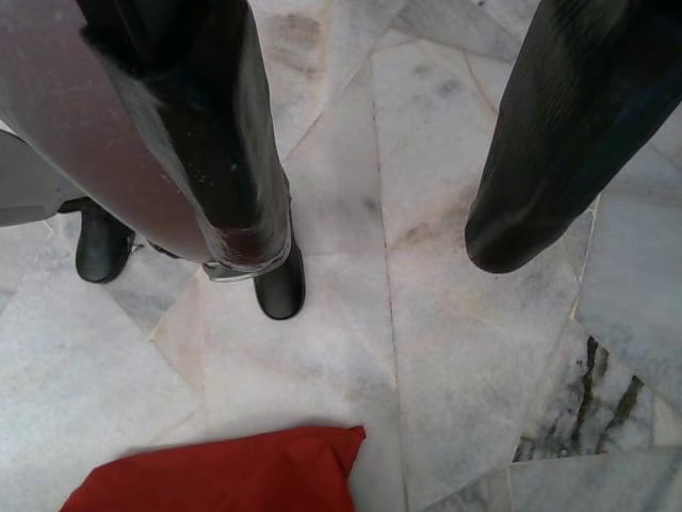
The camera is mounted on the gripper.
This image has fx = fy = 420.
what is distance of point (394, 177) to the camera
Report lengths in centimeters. It's 61.1 centimeters away.
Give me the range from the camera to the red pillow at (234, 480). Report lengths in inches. Around 18.8 inches.
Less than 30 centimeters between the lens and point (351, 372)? nope
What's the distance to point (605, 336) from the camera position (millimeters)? 592 millimeters, roughly.
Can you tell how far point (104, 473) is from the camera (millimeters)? Its depth is about 523 millimeters.
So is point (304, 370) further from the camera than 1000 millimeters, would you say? nope
